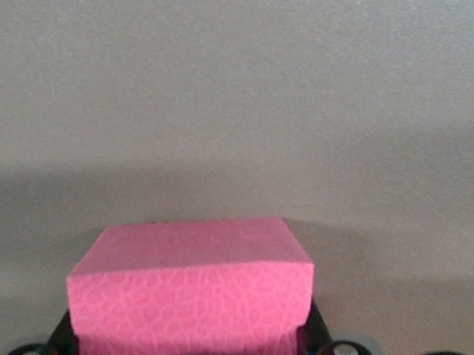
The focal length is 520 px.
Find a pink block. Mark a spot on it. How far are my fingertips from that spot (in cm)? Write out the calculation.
Where the fingertips would meet: at (197, 301), depth ≈ 16.4 cm
Pink block: at (188, 310), depth ≈ 12.4 cm
Ahead = object depth - fingertip depth = 12.4 - 16.4 = -4.0 cm
Right of the fingertips ≈ 0.1 cm
Down from the fingertips ≈ -1.2 cm
Straight-line distance = √(ahead² + right² + down²) = √((-4.0)² + 0.1² + (-1.2)²) = 4.2 cm
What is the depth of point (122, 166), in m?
0.184
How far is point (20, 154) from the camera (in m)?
0.186
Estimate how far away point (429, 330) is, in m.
0.183
